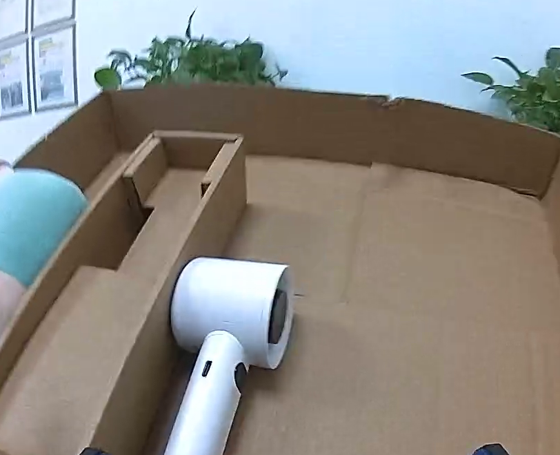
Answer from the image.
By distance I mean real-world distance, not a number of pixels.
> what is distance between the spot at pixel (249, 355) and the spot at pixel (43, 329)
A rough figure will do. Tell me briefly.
Roughly 12 cm.
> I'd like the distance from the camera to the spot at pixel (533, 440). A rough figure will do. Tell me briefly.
Roughly 18 cm from the viewpoint.
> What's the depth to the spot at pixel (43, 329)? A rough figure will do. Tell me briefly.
Around 21 cm.
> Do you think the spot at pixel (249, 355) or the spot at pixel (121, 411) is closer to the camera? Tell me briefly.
The spot at pixel (121, 411), it seems.
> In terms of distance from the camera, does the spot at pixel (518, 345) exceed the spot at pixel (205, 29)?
No.
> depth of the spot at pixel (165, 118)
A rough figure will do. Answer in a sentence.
That's 42 cm.
